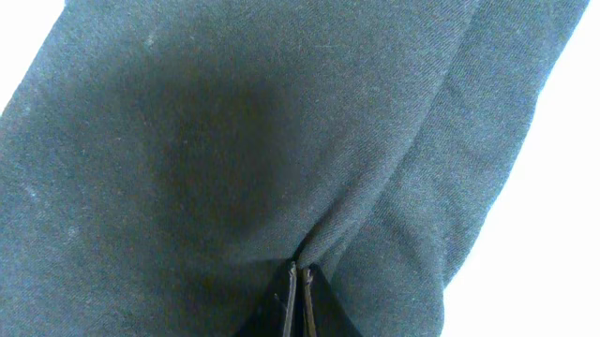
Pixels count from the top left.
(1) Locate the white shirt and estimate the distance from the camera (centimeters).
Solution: I can't tell, because I don't see any white shirt.
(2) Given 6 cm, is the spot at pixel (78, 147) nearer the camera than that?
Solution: no
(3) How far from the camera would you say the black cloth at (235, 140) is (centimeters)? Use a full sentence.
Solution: The black cloth at (235, 140) is at a depth of 9.7 cm.
